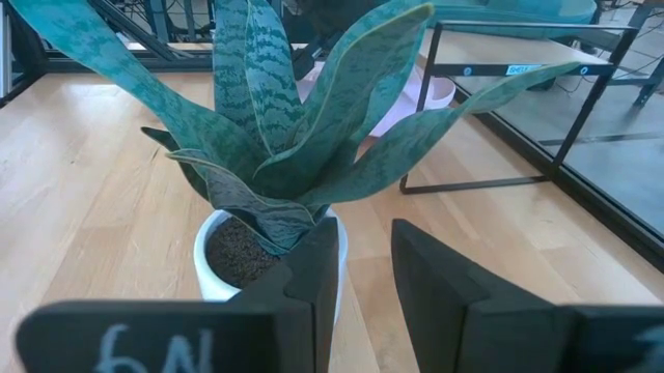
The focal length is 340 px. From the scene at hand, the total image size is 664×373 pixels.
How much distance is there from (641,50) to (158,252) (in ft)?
13.873

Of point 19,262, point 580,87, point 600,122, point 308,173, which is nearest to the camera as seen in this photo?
point 308,173

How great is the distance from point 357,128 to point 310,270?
0.343ft

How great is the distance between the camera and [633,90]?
10.671 ft

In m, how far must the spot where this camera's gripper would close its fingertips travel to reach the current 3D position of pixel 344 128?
0.055

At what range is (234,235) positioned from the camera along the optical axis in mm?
226

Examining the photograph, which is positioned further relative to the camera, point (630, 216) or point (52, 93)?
point (52, 93)

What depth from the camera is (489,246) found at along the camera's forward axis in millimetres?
325

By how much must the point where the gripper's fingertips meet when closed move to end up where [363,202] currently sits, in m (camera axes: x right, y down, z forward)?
(0.024, -0.001, 0.255)

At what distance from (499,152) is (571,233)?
0.154m

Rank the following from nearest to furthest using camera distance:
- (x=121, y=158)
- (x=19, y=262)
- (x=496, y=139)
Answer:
(x=19, y=262) → (x=121, y=158) → (x=496, y=139)

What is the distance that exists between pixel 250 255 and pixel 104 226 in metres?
0.188

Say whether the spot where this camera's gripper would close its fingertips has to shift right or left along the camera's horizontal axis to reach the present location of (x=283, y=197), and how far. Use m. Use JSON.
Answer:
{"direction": "left", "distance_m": 0.034}

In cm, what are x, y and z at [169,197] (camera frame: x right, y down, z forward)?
(-16.8, 1.1, 34.8)

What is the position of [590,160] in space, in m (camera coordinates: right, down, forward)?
(1.743, -0.178, 2.242)

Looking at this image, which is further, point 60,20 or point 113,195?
point 113,195

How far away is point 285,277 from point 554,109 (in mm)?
3463

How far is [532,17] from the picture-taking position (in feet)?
1.271

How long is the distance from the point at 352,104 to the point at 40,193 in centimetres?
37.9

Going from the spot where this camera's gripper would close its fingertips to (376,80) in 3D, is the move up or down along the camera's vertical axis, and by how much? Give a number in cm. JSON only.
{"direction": "up", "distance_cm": 5.3}

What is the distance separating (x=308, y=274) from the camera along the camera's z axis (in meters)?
0.070

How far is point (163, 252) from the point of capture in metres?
0.292

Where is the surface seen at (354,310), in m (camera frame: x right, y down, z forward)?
(0.018, 0.097, 0.262)

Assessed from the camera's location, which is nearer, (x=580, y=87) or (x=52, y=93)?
(x=52, y=93)

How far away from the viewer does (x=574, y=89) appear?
311.4cm

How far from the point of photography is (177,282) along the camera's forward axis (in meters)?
0.270

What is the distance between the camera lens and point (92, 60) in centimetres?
12.3
